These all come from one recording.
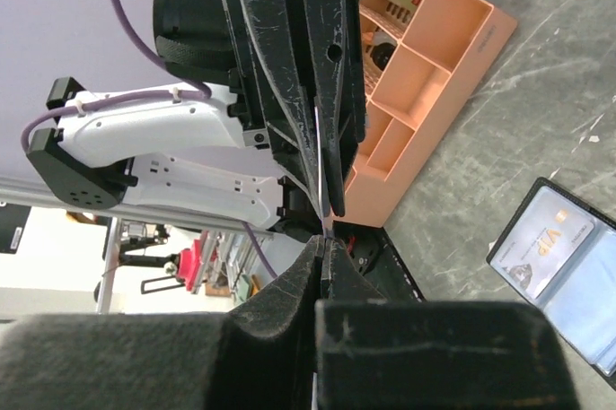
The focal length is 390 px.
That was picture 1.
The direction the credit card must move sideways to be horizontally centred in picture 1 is left.
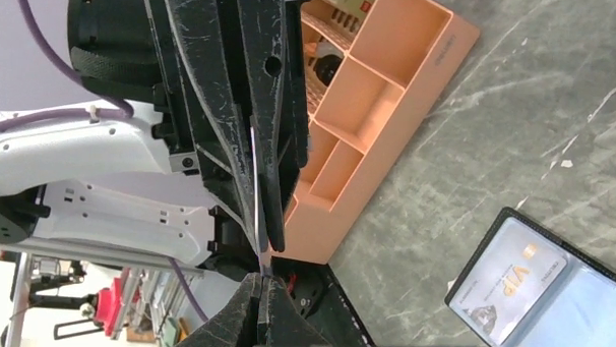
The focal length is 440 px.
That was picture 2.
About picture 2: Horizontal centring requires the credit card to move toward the left.
